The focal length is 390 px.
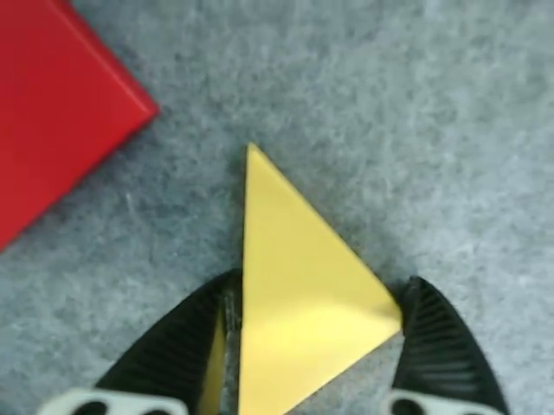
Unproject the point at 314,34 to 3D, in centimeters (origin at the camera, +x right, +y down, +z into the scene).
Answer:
(0.7, -4.3, 9.6)

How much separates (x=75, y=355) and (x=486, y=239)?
0.13 meters

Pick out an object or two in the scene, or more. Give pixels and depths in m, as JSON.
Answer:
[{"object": "yellow triangle", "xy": [299, 293], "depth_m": 0.108}, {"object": "red triangle", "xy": [52, 104], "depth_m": 0.092}]

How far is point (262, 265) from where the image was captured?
106mm

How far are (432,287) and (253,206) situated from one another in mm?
55

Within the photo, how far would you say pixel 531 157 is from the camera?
0.348 feet

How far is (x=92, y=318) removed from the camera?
123 millimetres

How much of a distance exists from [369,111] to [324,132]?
13 millimetres

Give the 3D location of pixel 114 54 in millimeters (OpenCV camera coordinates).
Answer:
(-43, -38, 98)

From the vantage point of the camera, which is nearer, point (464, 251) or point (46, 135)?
point (46, 135)

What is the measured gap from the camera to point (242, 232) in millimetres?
113

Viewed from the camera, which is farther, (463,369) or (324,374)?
(324,374)

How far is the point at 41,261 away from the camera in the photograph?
11.6cm

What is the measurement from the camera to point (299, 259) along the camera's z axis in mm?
105

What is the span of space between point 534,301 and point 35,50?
15.2cm

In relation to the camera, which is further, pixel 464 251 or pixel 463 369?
pixel 464 251

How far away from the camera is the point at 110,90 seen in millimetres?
92

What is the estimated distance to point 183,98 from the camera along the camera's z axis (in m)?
0.10
